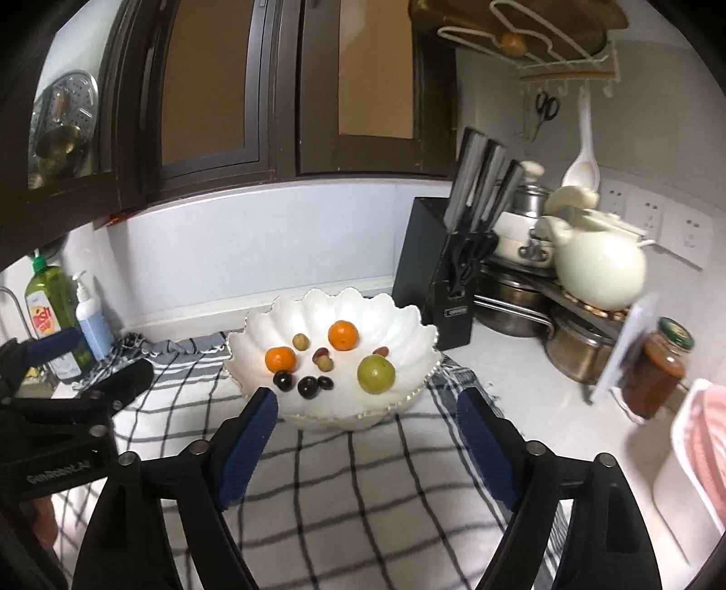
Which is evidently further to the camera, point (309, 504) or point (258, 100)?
point (258, 100)

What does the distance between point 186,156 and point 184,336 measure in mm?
384

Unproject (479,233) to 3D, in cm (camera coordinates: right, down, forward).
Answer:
(14.8, -10.4, 33.7)

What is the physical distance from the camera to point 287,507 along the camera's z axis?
0.216 metres

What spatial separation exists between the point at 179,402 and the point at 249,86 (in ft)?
2.021

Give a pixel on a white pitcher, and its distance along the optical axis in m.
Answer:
(598, 268), 0.271 m

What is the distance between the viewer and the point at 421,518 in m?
0.208

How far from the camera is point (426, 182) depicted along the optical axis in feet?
1.729

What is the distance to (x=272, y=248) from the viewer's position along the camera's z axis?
0.467 meters

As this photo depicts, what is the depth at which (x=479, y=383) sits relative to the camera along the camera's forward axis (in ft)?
1.209

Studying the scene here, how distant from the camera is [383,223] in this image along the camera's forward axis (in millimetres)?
514

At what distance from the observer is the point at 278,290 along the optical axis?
50.7 cm

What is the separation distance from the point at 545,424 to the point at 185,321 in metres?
0.612

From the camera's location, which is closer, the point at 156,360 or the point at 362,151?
the point at 156,360

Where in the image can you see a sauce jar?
(654, 371)

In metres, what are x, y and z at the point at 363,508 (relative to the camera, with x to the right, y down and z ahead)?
(-0.004, 0.187, 0.220)

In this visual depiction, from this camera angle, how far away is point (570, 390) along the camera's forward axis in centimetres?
34.4

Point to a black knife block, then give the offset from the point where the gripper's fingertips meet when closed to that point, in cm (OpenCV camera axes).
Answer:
(435, 272), offset (9.4, -9.3, 25.2)

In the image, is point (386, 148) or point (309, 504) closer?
point (309, 504)

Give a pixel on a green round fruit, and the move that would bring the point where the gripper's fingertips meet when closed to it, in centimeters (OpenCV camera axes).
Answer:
[376, 374], offset (1.0, 3.8, 20.5)

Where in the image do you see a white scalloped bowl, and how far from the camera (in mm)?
[372, 312], 464 mm

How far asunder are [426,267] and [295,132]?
35.7 centimetres

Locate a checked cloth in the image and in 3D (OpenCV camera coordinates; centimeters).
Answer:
(363, 489), at (-0.4, 17.7, 23.9)
